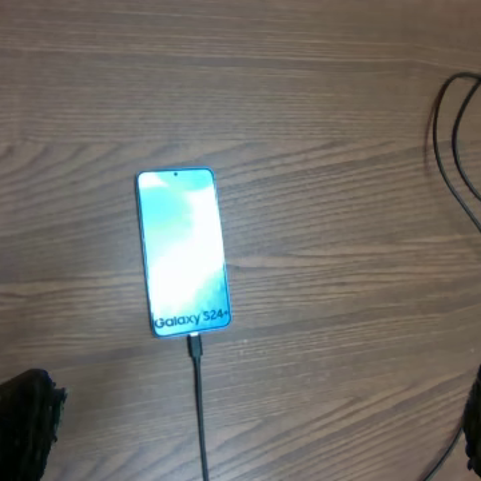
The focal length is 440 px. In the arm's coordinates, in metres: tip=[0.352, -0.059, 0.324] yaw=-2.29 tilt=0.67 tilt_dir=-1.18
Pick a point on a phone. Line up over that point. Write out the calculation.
Phone: pixel (177, 191)
Spot straight below the gripper: (147, 319)
Error right in the image ≈ 0.020 m
Error up in the image ≈ 0.121 m
Image right, in the arm's axes = (cos(yaw), sin(yaw)) = (cos(-2.29), sin(-2.29)) = (-0.659, -0.752)
Image up, in the arm's axes = (-sin(yaw), cos(yaw)) = (0.752, -0.659)
Move = error right × image right + error up × image up = 0.020 × (-0.659, -0.752) + 0.121 × (0.752, -0.659) = (0.078, -0.095) m
Target = tip + move = (0.352, -0.059) + (0.078, -0.095) = (0.430, -0.154) m
Length of the move = √(0.078² + (-0.095)²) = 0.123 m
Lined up already (within 0.02 m)? 0.123 ≥ 0.02, so no
